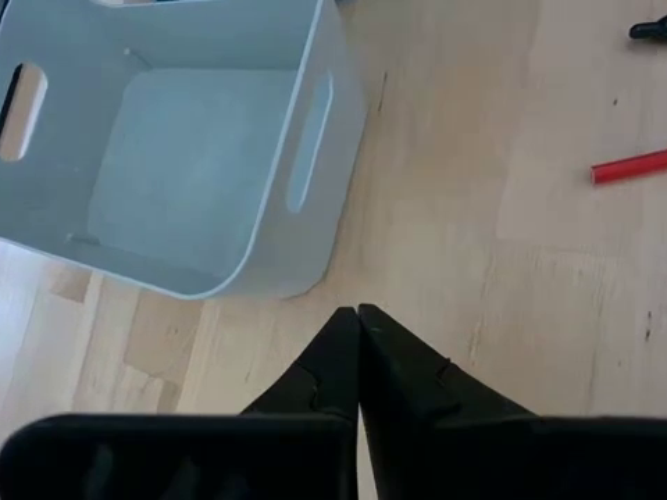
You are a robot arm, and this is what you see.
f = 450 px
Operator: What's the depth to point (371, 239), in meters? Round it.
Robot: The camera is 0.22 meters from point (371, 239).
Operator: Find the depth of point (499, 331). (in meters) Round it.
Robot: 0.19 meters, roughly.
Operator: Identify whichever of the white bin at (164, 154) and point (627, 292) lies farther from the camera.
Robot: Looks like the white bin at (164, 154).
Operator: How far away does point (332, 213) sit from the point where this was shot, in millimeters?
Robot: Around 217 millimeters.
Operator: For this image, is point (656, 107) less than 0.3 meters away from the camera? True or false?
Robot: true
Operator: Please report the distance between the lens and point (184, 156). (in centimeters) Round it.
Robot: I'd estimate 27 centimeters.
